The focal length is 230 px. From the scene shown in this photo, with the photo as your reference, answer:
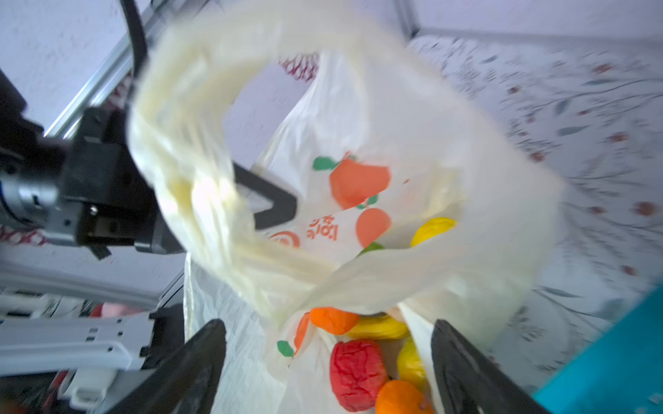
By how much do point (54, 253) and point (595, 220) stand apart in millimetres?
952

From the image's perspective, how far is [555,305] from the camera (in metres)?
0.241

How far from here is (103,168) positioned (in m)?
0.102

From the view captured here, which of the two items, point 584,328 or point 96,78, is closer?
point 584,328

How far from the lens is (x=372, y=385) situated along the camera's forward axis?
0.820 feet

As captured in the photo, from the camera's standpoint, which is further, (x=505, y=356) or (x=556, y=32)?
(x=556, y=32)

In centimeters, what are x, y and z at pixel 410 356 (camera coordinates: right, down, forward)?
(8.7, 15.6, 24.8)

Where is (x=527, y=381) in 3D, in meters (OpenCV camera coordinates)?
(0.195, 0.167, 0.228)

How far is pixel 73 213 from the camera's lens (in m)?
0.103

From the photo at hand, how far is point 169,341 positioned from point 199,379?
13.79 inches

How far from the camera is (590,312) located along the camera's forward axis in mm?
226

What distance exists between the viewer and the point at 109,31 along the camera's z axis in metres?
0.395

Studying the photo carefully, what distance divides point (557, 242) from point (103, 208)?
15.71 inches

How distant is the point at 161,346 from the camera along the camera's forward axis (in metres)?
0.332

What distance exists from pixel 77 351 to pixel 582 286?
1.916ft

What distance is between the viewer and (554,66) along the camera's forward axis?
1.169ft

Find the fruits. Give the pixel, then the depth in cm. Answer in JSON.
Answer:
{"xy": [355, 369], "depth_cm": 26.2}

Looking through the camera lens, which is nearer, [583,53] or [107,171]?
[107,171]
